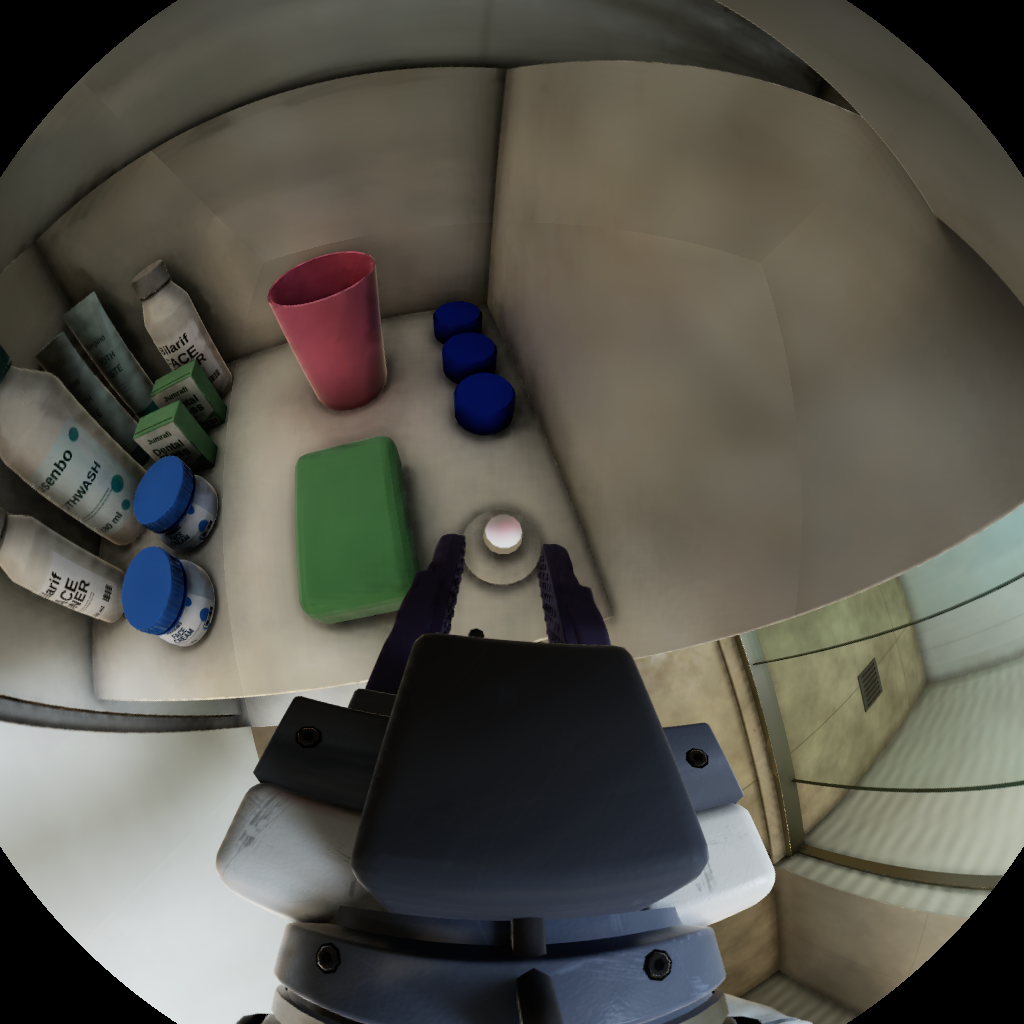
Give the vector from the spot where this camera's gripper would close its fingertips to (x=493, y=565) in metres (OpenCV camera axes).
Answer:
(-0.006, 0.009, 0.034)

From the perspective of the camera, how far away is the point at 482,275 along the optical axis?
29.4cm

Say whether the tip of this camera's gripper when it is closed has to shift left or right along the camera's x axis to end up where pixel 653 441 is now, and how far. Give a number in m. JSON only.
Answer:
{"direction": "right", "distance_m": 0.059}

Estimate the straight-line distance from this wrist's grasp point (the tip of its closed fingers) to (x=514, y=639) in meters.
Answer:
0.056

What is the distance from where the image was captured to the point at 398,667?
80 mm

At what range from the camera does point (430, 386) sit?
0.876ft

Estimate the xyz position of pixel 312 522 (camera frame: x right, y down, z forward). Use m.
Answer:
(-0.104, 0.005, 0.174)

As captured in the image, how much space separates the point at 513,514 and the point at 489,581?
4.3cm

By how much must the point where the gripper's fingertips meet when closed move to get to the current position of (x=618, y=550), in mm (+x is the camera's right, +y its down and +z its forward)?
(59, 0, 16)

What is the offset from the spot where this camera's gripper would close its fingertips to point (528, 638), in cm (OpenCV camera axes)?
(1.3, 4.9, 2.6)

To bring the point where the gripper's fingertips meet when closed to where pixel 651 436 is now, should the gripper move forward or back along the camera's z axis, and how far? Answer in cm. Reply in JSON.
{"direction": "back", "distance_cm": 3.3}

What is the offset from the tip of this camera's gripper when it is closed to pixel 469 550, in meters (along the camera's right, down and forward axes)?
(-0.019, 0.001, 0.037)

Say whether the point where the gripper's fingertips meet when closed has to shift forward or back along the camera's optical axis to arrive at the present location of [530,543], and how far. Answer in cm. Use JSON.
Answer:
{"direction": "forward", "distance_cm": 4.2}

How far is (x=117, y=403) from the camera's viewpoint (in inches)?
6.55

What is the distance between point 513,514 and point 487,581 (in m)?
0.044

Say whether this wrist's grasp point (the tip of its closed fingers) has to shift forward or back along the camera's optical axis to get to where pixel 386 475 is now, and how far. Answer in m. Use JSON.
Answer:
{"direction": "forward", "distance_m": 0.023}

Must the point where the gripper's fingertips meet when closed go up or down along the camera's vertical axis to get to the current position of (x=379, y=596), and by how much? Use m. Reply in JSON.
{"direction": "down", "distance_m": 0.020}

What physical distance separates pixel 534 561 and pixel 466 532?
42mm

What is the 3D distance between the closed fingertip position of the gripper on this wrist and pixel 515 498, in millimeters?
70

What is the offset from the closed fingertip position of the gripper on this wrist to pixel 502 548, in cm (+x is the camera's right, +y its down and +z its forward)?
(-0.1, -0.1, 2.0)
